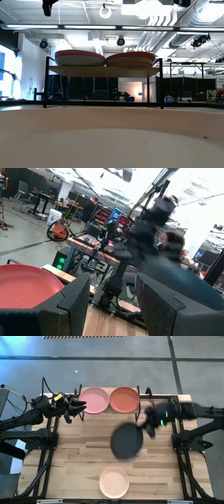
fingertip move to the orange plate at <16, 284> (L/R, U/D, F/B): 22.5 centimetres to the left; 14.8 centimetres down; 23.2 centimetres forward
